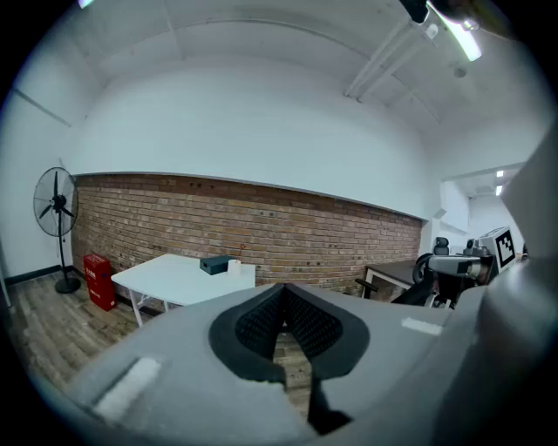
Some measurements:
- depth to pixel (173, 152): 81.4 cm.
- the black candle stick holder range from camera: Not in the image.
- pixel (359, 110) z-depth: 113.2 cm.
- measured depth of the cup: 81.0 cm.
